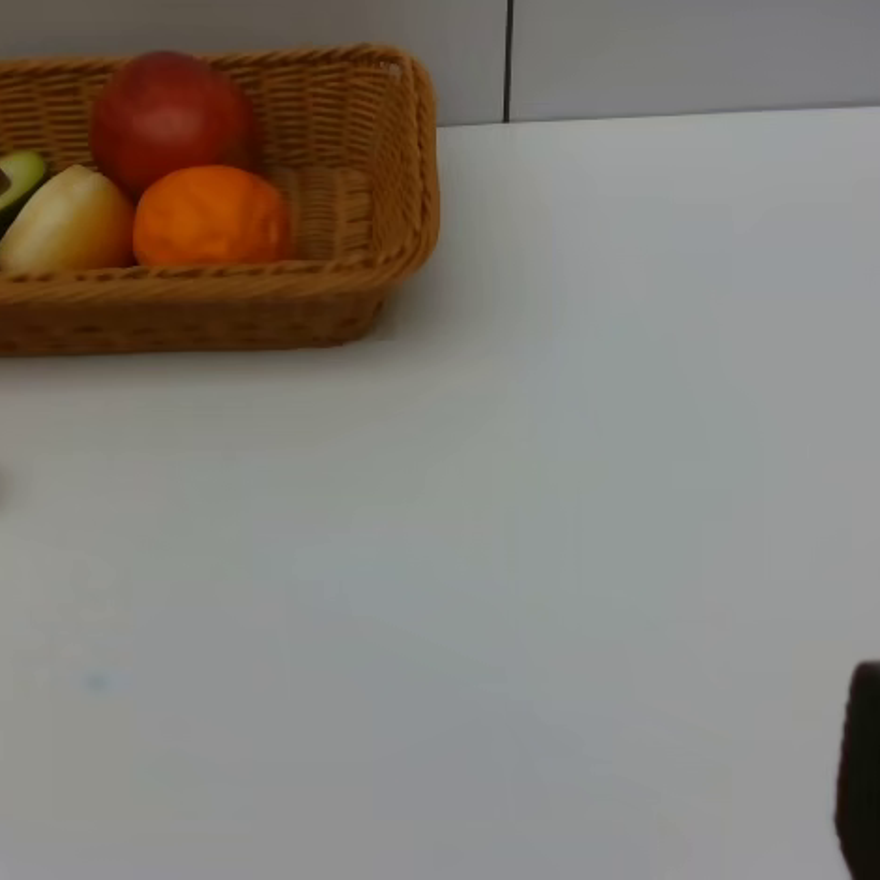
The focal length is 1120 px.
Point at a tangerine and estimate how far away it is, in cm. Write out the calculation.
Location: (208, 214)
Opposite edges: (135, 216), (288, 213)
Span in the image = sqrt((288 - 135)**2 + (216 - 213)**2) = 153 px
Real span ~ 6.8 cm
Depth = focal length * real span / span in the image = 1120 * 6.8 / 153 = 49.8 cm
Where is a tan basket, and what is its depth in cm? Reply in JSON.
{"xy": [345, 111], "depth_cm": 61.4}
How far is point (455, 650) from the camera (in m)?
0.429
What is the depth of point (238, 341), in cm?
53.8
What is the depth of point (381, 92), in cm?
60.2
